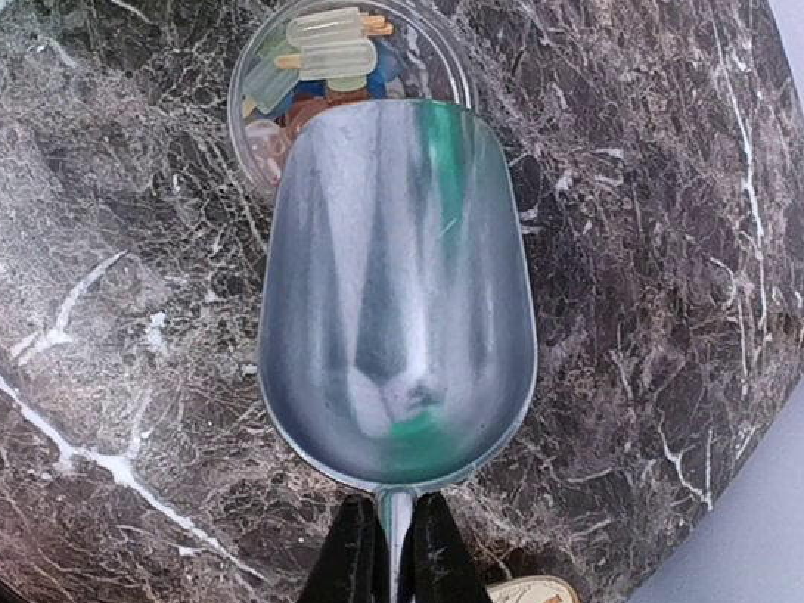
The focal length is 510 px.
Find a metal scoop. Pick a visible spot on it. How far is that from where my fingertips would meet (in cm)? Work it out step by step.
Where the fingertips would meet: at (392, 515), depth ≈ 9.4 cm
Metal scoop: at (399, 323), depth ≈ 9.8 cm
Forward = object depth − fingertip depth = 9.8 − 9.4 = 0.4 cm
Right of the fingertips ≈ 0.1 cm
Down from the fingertips ≈ -3.9 cm
Total distance = √(forward² + right² + down²) = √(0.4² + 0.1² + (-3.9)²) = 3.9 cm
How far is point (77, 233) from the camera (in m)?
0.18
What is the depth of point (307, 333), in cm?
9.9
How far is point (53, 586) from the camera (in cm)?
18.6
